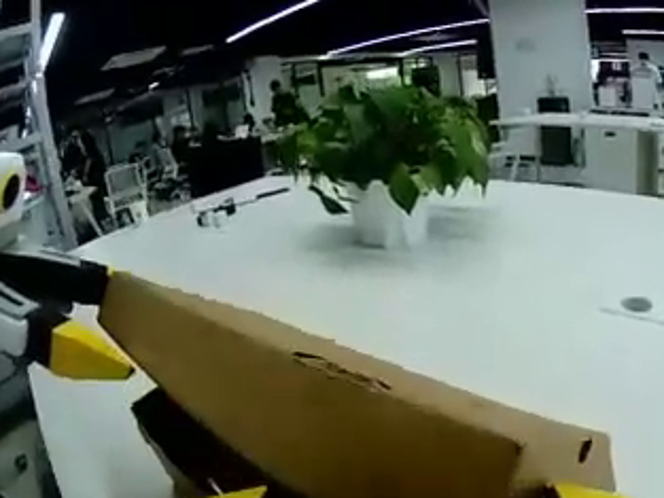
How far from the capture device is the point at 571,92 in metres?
4.846

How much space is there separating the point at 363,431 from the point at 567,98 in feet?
19.212

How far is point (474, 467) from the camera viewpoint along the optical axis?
3.24 inches

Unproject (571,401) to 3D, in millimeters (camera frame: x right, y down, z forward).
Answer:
(206, 131, 331)

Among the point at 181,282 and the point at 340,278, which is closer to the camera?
the point at 340,278

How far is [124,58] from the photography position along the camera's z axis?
219.92 inches

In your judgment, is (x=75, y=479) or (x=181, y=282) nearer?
(x=75, y=479)

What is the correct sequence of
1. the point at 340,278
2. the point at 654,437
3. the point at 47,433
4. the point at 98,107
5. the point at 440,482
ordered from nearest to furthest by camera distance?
the point at 440,482, the point at 654,437, the point at 47,433, the point at 340,278, the point at 98,107

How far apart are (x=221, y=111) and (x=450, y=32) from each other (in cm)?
355.0

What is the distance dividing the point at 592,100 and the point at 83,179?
6683 millimetres

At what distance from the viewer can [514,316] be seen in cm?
49.0

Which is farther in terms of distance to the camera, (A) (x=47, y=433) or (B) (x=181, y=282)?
(B) (x=181, y=282)

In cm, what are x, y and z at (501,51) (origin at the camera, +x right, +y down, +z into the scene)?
(213.2, -269.3, 523.4)

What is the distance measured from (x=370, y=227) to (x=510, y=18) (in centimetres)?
562.3

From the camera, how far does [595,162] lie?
2760 mm

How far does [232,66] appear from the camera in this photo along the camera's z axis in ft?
21.002

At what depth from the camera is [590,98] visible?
477.5 cm

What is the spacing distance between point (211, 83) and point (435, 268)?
261.30 inches

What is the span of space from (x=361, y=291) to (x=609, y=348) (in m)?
0.350

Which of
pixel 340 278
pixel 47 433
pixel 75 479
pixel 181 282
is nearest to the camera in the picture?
pixel 75 479

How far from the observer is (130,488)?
332mm

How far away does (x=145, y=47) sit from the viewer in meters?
5.534

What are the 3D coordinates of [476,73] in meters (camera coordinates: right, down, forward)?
(1.884, -2.474, 5.593)
